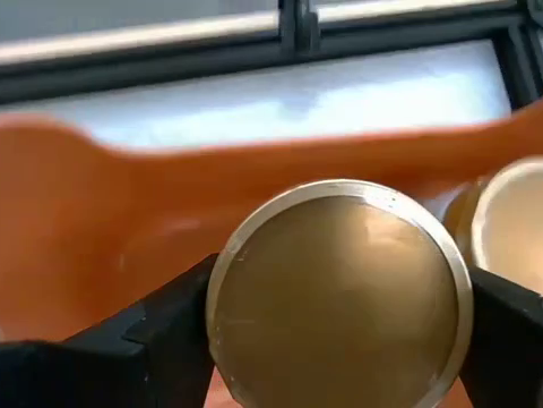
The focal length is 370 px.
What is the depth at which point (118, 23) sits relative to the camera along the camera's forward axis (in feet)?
0.84

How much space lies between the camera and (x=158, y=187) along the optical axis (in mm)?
188

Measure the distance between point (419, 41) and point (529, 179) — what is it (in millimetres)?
156

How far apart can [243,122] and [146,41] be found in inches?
3.29

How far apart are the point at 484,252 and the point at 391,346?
59mm

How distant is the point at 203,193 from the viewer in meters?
0.20

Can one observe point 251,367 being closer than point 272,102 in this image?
Yes

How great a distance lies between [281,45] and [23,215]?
17.4cm

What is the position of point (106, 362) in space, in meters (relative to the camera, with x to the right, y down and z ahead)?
(-0.022, 0.021, 0.050)

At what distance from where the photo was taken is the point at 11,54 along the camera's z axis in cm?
24.9

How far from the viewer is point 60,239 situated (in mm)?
165

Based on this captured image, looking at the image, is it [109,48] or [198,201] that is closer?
[198,201]

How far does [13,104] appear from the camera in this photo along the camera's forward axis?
242mm

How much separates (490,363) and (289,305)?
0.04 meters

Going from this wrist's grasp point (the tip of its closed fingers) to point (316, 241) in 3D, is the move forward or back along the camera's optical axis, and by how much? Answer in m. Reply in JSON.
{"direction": "back", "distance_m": 0.028}

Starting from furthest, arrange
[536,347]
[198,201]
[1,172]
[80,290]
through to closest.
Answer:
1. [198,201]
2. [80,290]
3. [1,172]
4. [536,347]

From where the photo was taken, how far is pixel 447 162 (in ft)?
0.60

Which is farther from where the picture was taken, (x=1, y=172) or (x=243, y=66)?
(x=243, y=66)

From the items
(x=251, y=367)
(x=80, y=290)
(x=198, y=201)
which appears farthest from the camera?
(x=198, y=201)

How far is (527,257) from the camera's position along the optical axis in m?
0.11

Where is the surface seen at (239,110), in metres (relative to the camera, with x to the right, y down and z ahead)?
(-0.021, -0.062, 0.246)

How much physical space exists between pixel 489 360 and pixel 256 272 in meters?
0.05

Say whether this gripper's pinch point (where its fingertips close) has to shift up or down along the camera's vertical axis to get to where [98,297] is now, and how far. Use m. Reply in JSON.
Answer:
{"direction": "down", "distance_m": 0.031}

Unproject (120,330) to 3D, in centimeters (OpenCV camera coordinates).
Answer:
(-2.6, 2.1, 6.4)

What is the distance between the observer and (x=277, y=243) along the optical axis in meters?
0.08

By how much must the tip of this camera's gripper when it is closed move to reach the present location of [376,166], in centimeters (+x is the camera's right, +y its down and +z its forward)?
(3.5, -3.8, 7.7)

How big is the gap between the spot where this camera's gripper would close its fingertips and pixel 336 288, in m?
0.03
